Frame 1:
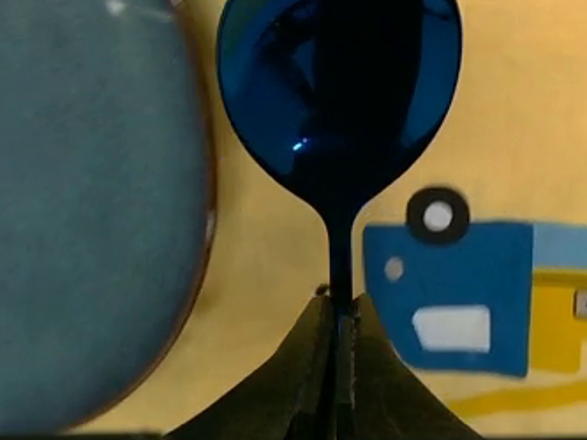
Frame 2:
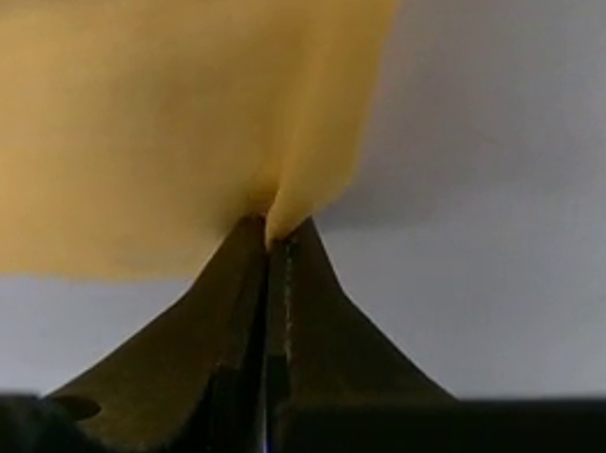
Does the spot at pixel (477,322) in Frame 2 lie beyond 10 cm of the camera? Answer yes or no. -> yes
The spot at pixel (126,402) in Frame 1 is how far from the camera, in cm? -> 25.0
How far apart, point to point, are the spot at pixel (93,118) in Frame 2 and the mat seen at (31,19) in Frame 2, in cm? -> 1.9
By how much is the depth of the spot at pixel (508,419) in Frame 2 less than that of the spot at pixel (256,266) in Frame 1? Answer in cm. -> 18.2
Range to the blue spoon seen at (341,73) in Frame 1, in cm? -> 11.1
